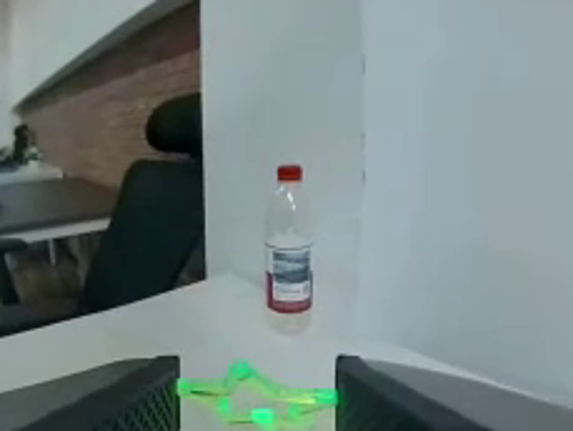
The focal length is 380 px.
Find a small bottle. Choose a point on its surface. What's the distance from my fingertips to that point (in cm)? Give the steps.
Where the fingertips would meet: at (228, 344), depth: about 10.7 cm
Small bottle: at (289, 246), depth: about 45.2 cm
Forward = object depth - fingertip depth = 45.2 - 10.7 = 34.5 cm
Right of the fingertips: about 5.2 cm
Down from the fingertips: about 4.5 cm
Straight-line distance = sqrt(forward^2 + right^2 + down^2) = sqrt(34.5^2 + 5.2^2 + 4.5^2) = 35.2 cm
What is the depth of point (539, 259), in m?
0.450
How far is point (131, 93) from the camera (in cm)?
159.0
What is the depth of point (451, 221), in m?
0.554
